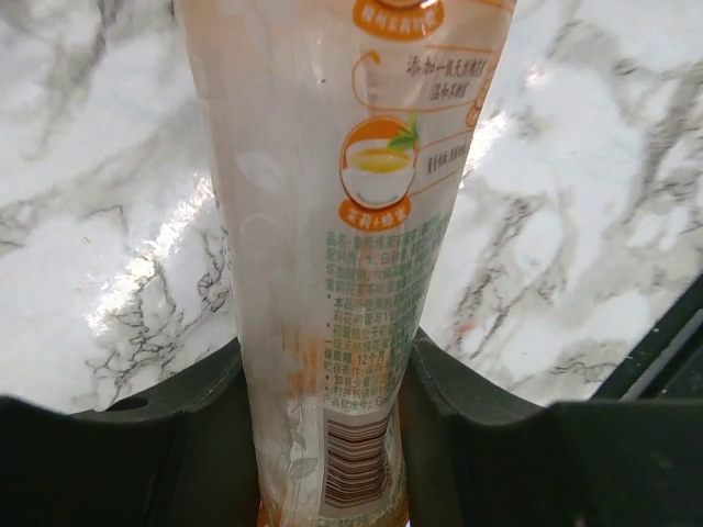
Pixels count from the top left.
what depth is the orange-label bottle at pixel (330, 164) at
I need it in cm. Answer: Approx. 6.6 cm
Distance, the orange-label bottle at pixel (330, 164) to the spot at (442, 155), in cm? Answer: Approx. 1.9 cm
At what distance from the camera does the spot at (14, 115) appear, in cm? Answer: Approx. 16.8 cm
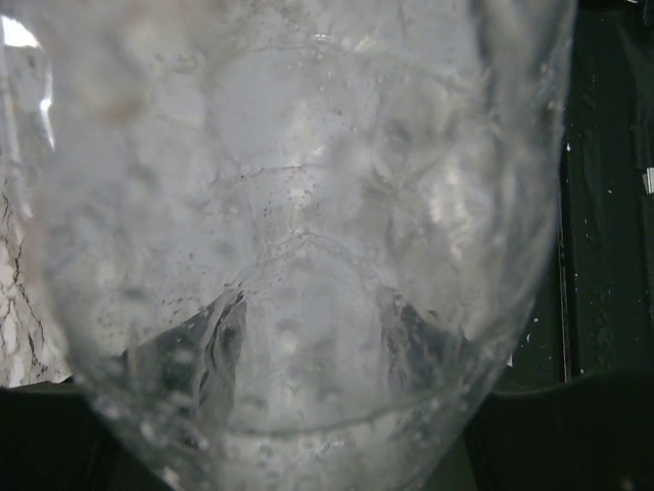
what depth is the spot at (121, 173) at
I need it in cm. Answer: Approx. 25.4 cm
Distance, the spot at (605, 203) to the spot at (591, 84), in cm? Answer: Approx. 8.0 cm
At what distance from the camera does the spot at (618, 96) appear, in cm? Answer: Approx. 25.6 cm
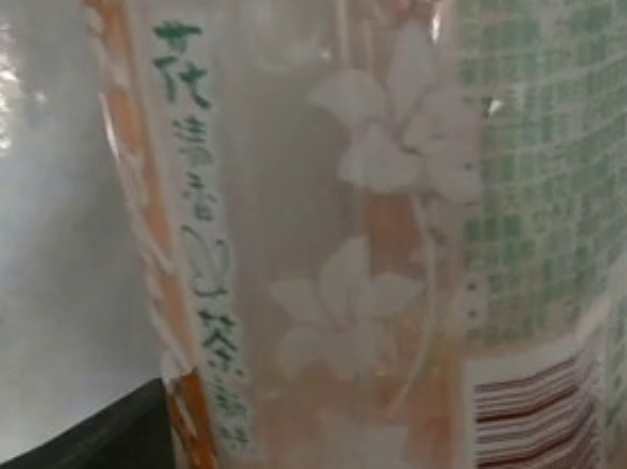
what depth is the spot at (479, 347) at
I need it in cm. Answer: Approx. 8.3 cm
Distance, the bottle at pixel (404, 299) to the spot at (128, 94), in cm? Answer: Approx. 3.1 cm
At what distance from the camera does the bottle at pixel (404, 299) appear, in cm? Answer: Approx. 8.1 cm
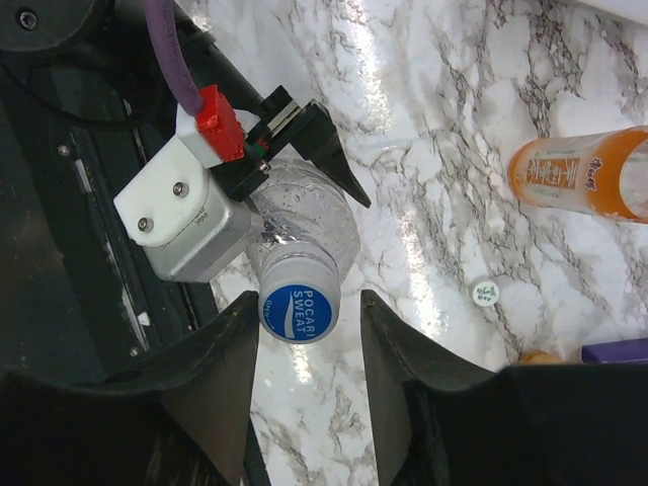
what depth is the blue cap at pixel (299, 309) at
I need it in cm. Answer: Approx. 14.1 cm
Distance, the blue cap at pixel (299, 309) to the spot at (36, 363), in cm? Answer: Approx. 50.2 cm
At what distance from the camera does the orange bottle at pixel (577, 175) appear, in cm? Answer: Approx. 27.3 cm
